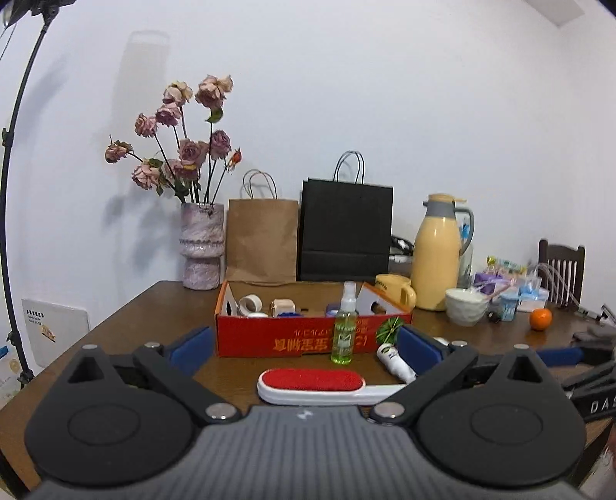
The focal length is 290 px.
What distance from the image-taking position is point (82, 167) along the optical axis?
0.756 meters

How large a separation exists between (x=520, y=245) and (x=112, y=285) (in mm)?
1633

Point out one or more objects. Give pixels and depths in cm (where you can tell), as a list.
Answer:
- small white bottle (395, 362)
- green spray bottle (343, 335): 41.2 cm
- brown paper bag (262, 239): 81.1 cm
- black bag (345, 231): 79.0 cm
- red cardboard box (270, 340): 42.4 cm
- yellow thermos (437, 254): 69.9 cm

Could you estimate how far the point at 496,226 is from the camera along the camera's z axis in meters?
0.976

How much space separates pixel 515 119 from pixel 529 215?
0.441 metres

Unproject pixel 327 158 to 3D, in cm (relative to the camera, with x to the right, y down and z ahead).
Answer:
(6.6, -30.7, 86.2)

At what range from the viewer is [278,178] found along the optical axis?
853 mm

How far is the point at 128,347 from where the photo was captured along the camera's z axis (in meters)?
0.394

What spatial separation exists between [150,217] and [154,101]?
1.303ft

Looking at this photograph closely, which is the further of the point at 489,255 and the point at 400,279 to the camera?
the point at 489,255

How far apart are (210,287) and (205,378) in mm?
457

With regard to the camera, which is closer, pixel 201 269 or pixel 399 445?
pixel 399 445

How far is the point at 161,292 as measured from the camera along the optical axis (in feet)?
2.317

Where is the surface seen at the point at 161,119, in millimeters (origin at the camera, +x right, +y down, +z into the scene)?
(-339, -320, 555)

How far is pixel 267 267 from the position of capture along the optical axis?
2.651 feet

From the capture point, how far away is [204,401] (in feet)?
0.204

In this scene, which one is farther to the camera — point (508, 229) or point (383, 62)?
point (508, 229)

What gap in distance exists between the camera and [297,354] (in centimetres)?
44.0
